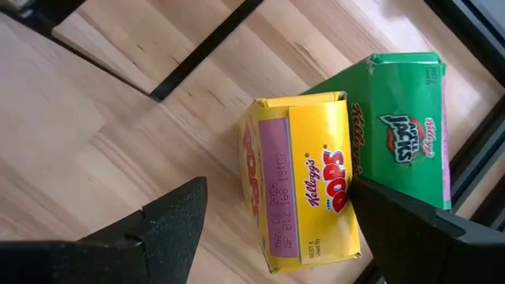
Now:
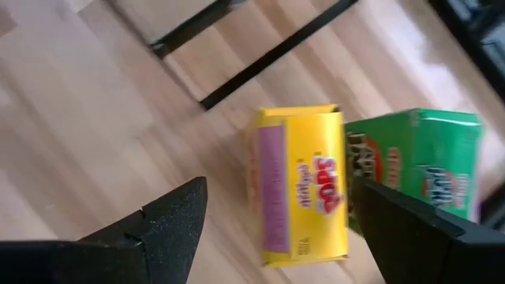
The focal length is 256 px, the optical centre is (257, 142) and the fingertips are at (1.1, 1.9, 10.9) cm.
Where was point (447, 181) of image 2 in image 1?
[411, 128]
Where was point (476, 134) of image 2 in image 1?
[437, 72]
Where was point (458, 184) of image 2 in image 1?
[423, 130]
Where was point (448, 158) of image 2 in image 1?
[410, 102]
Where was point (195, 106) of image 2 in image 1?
[147, 98]
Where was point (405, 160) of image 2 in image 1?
[366, 114]
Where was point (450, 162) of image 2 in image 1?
[412, 107]
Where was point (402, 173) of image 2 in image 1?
[365, 129]
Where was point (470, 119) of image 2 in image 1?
[429, 58]
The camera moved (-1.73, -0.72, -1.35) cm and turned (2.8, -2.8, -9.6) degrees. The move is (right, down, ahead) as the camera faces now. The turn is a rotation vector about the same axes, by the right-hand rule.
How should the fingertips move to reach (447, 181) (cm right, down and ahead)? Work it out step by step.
Match in image 1: (411, 128)
Lens distortion: small
Without the rotation = (411, 128) rotated by (-2.8, 2.8, 9.6) degrees = (428, 168)
Parallax in x = 428 - 447 = -19 px
Pixels from centre = 428 - 257 = 171 px
Depth = (focal length · move right - pixels from centre · move ahead) / parallax = (256 · (-1.73) - 171 · (-1.35)) / (-19) = (-442.88 - (-230.85)) / (-19) = -212.03 / (-19) = 11.2 cm
Right of the camera = (x - centre x) · depth / focal length = (447 - 257) · 11.2 / 256 = 8.3 cm
Down from the camera = (y - centre y) · depth / focal length = (181 - 142) · 11.2 / 256 = 1.7 cm
From the fingertips = (right, down, depth) - fingertips = (8.3, 1.7, 11.2) - (1.1, 1.9, 10.9) = (7.2, -0.2, 0.3) cm
Between the fingers? no
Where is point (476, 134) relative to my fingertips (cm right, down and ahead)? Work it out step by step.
Match in image 1: (437, 72)
Lens distortion: small
Without the rotation = (437, 72) rotated by (-2.8, 2.8, 9.6) degrees = (463, 116)
Parallax in y = 116 - 134 = -18 px
Pixels from centre = 116 - 142 = -26 px
Depth = (focal length · move down - pixels from centre · move ahead) / parallax = (256 · (-0.72) - (-26) · (-1.35)) / (-18) = (-184.32 - 35.1) / (-18) = -219.42 / (-18) = 12.2 cm
Right of the camera = (x - centre x) · depth / focal length = (476 - 257) · 12.2 / 256 = 10.4 cm
Down from the camera = (y - centre y) · depth / focal length = (134 - 142) · 12.2 / 256 = -0.4 cm
From the fingertips = (right, down, depth) - fingertips = (10.4, -0.4, 12.2) - (1.1, 1.9, 10.9) = (9.3, -2.3, 1.3) cm
Between the fingers? no
